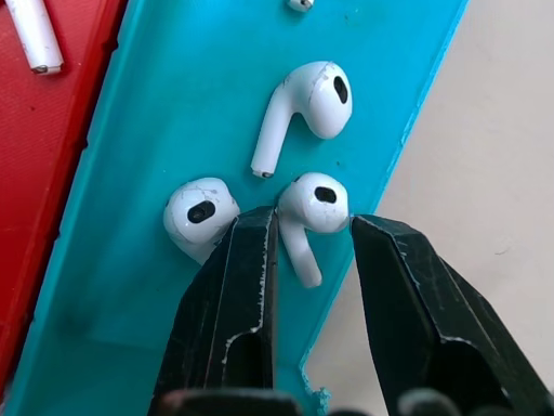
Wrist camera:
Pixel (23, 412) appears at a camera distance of 3.4 in.
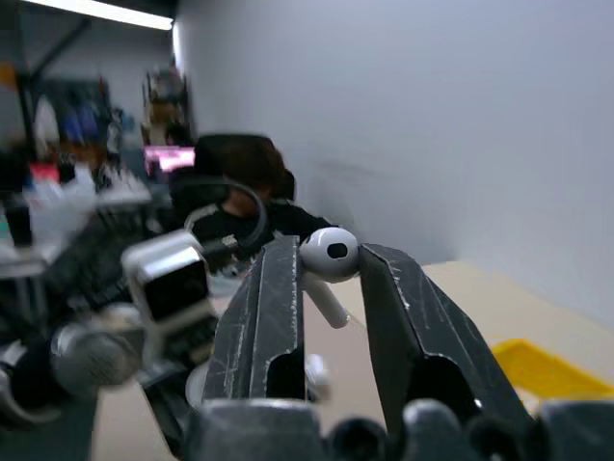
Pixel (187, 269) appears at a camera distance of 9.2 in.
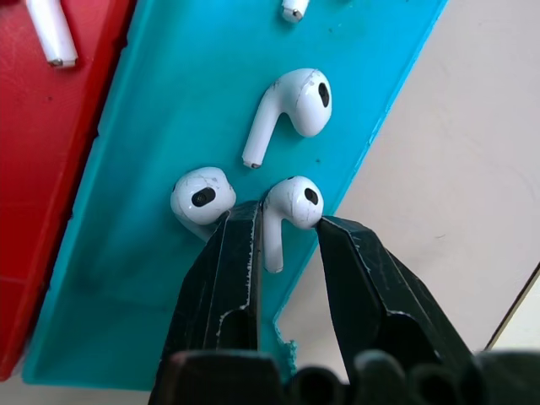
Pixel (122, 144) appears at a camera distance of 3.4 in.
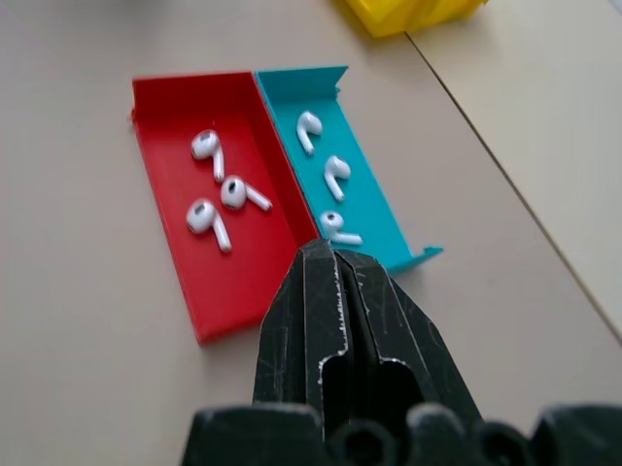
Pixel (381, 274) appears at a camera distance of 3.0 in.
